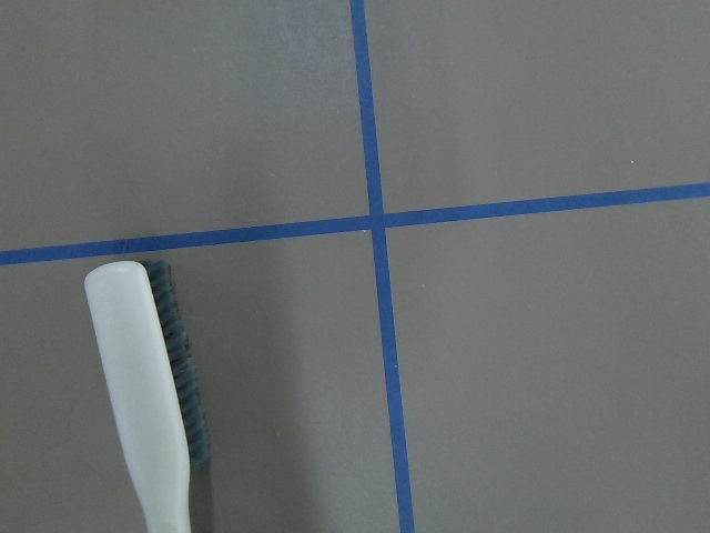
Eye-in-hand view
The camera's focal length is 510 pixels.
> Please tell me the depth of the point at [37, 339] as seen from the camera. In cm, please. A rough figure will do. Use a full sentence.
From the lens, the point at [37, 339] is about 36 centimeters away.
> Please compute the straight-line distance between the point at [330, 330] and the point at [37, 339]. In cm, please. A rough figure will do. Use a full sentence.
The Euclidean distance from the point at [330, 330] to the point at [37, 339] measures 20 centimeters.
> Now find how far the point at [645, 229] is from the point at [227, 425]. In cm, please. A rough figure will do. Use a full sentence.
Measured in 3D, the distance from the point at [227, 425] to the point at [645, 229] is 32 centimeters.
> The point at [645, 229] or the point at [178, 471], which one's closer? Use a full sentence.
Depth-wise, of the point at [178, 471] and the point at [645, 229], the nearer is the point at [178, 471].
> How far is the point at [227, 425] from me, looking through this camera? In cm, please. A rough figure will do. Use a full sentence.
Judging by eye, the point at [227, 425] is 36 centimeters from the camera.
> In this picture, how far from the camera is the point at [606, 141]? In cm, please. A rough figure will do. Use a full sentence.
The distance from the camera to the point at [606, 141] comes out to 36 centimeters.
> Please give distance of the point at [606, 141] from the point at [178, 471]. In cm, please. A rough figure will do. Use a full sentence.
In the real scene, the point at [606, 141] and the point at [178, 471] are separated by 36 centimeters, point to point.
